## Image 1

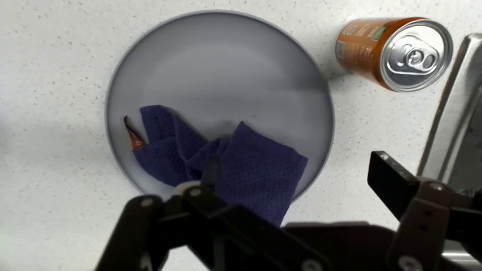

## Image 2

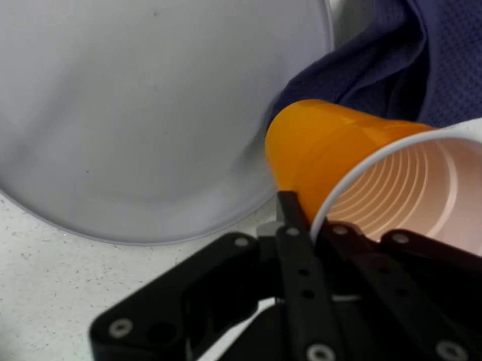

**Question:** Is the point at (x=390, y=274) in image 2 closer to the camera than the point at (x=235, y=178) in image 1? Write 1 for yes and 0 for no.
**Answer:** 1

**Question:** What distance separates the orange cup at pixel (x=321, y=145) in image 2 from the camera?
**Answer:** Approx. 16.4 cm.

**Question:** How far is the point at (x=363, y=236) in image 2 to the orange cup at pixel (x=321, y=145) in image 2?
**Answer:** Approx. 5.1 cm.

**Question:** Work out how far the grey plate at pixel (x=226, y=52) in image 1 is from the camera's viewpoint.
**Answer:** Approx. 29.9 cm.

